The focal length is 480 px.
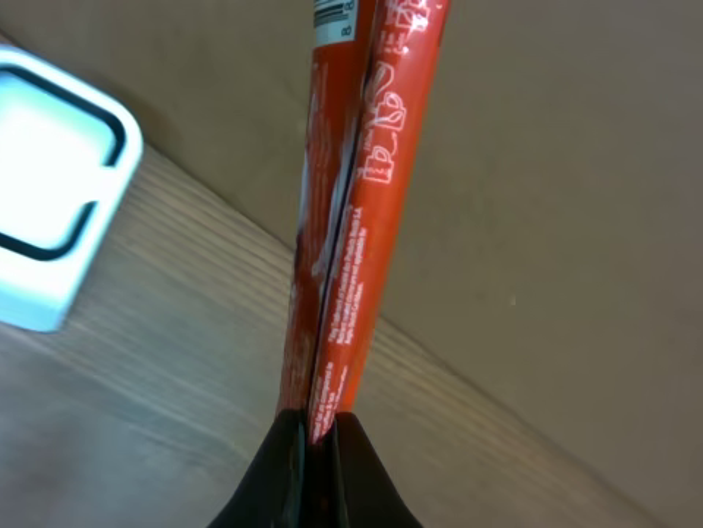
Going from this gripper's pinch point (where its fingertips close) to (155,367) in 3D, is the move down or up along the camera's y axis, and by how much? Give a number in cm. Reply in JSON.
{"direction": "down", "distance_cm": 3.1}

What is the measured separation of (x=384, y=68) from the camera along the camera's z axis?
0.08 m

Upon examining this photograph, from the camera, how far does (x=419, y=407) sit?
399 millimetres

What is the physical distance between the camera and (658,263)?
269mm

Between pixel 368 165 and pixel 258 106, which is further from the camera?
pixel 258 106

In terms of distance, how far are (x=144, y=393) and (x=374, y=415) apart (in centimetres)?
17.3

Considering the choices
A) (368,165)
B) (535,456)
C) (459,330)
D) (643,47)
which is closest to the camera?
(368,165)

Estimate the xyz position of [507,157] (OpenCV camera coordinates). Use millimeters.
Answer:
(81, -56, 253)

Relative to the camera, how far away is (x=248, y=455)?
31.0cm

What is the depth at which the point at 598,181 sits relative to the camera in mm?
244

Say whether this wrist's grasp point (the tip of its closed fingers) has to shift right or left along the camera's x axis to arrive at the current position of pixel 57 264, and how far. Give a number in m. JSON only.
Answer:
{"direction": "left", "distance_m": 0.139}

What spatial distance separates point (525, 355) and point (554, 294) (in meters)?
0.09

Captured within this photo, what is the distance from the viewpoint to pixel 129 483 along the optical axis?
0.27 m

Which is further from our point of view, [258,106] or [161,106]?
[161,106]

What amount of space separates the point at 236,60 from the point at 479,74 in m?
0.14

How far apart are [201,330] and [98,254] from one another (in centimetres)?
8.2

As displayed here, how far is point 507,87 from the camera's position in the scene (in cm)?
22.3

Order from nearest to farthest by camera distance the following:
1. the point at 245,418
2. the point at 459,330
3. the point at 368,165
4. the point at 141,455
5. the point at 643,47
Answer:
the point at 368,165, the point at 643,47, the point at 141,455, the point at 245,418, the point at 459,330

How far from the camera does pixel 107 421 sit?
0.885ft

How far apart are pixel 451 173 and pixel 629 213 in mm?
92

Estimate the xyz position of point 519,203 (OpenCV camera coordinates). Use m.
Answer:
(0.094, -0.034, 0.273)

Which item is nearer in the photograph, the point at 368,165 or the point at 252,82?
the point at 368,165

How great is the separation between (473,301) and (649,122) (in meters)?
0.17

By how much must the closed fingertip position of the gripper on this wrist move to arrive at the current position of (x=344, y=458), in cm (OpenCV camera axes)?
(0.5, -0.5, -2.3)

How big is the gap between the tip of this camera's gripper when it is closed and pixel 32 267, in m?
0.20

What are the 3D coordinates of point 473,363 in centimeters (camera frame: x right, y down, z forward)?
(10.6, 8.6, 42.2)

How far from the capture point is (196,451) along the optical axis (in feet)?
0.96
